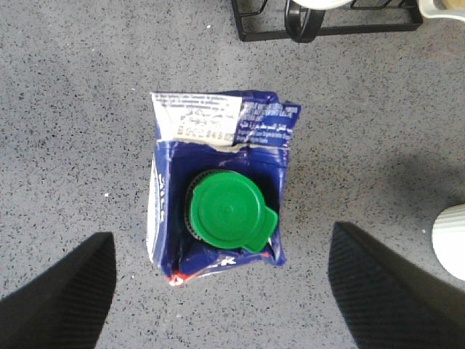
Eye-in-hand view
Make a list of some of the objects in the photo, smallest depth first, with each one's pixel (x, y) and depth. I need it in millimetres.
green plastic lid: [227, 210], 153 mm
blue plastic package: [248, 133], 169 mm
black wire rack: [302, 25], 322 mm
white cup: [448, 230], 347 mm

